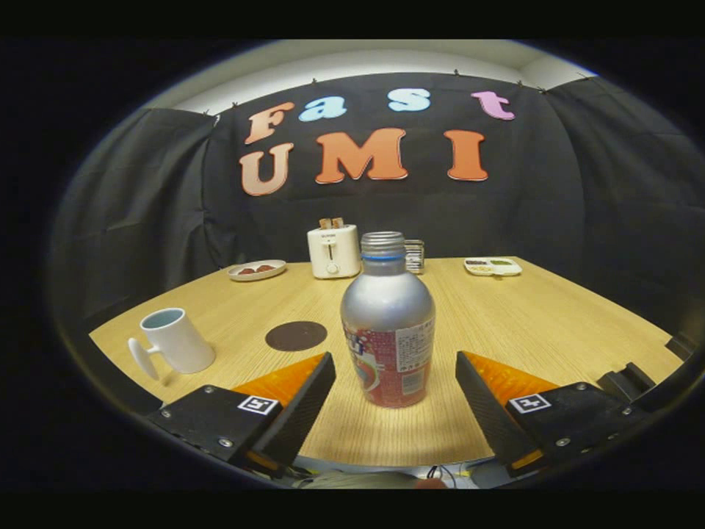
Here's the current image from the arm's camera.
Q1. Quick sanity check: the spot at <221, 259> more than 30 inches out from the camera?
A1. yes

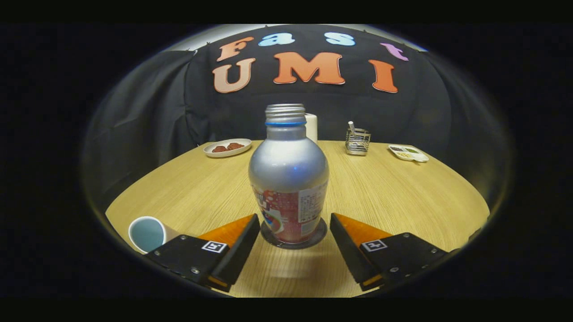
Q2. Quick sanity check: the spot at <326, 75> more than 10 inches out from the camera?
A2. yes

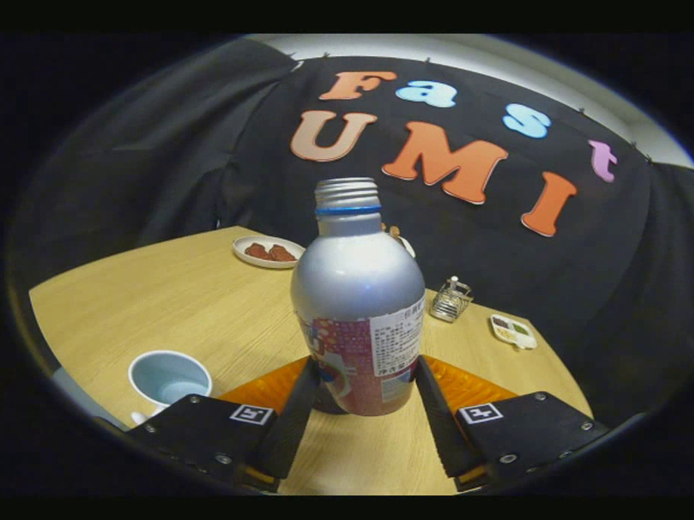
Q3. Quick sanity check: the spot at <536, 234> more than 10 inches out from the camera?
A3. yes

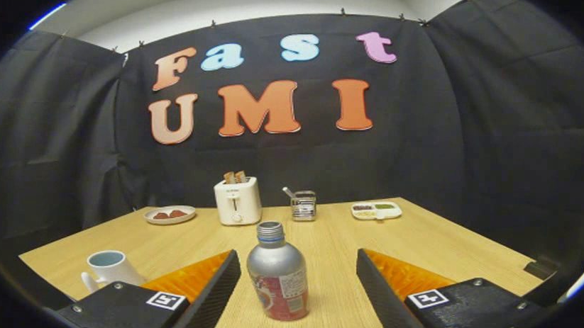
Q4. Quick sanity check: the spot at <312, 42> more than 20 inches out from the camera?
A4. yes

